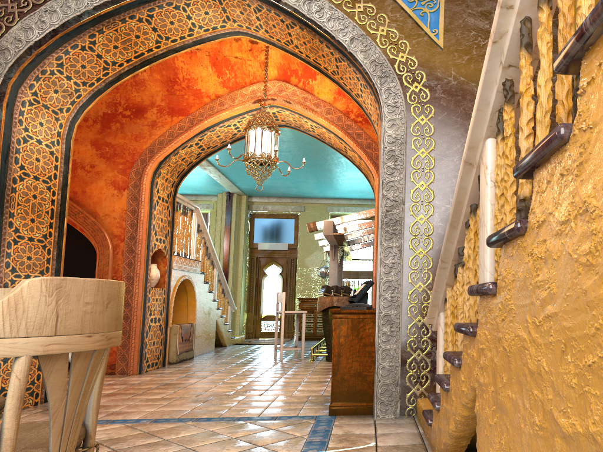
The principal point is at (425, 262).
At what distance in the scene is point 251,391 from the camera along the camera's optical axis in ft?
20.5

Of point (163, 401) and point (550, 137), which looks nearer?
point (550, 137)

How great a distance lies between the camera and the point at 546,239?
57.6 inches

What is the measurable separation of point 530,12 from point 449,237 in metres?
1.52

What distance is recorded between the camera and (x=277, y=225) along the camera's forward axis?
1591 centimetres

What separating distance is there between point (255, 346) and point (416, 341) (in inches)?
357

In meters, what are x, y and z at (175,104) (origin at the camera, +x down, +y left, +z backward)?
(-2.53, 4.01, -8.06)

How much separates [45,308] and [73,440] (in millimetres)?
495

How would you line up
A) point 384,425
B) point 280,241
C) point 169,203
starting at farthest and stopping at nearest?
point 280,241, point 169,203, point 384,425

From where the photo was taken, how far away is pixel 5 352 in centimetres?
129

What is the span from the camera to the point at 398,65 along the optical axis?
17.1 ft

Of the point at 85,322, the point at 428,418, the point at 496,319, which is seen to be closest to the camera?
the point at 85,322

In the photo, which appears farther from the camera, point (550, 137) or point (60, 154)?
point (60, 154)

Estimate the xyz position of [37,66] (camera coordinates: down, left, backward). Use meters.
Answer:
(-1.93, 3.84, -4.95)

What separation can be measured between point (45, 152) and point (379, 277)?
12.9ft

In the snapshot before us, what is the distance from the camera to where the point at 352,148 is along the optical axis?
8322mm

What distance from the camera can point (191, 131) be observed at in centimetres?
799

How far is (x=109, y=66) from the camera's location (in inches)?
223

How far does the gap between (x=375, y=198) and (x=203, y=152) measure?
3.14 metres

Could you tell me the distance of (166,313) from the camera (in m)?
8.75

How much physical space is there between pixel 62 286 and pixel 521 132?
160 centimetres

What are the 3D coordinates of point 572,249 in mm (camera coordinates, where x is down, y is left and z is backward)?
(-31, -377, -1267)

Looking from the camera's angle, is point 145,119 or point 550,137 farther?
point 145,119
